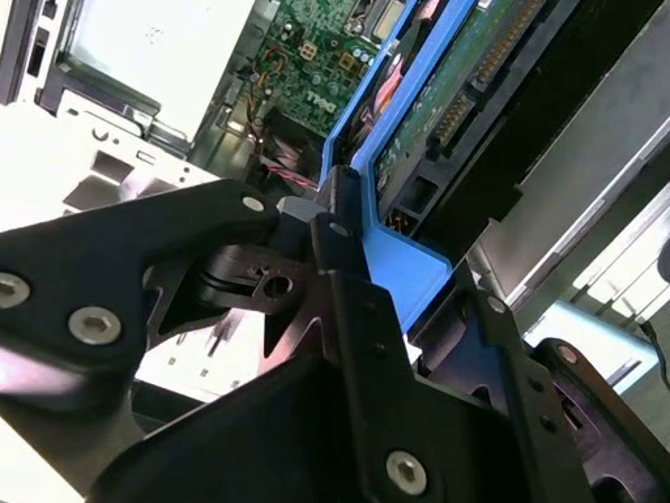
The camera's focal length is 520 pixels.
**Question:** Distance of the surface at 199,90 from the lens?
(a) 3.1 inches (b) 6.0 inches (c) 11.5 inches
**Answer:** c

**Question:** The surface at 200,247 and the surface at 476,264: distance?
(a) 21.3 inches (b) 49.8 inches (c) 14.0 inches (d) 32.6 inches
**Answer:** c

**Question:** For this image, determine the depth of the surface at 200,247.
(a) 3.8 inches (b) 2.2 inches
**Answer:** a

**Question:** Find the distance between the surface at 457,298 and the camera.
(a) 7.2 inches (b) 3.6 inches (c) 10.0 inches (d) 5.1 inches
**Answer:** d

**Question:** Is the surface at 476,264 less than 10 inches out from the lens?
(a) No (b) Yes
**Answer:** a

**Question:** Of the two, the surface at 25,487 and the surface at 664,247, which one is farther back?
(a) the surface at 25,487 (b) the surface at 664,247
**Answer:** b

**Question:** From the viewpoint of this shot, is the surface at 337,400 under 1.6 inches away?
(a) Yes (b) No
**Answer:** b

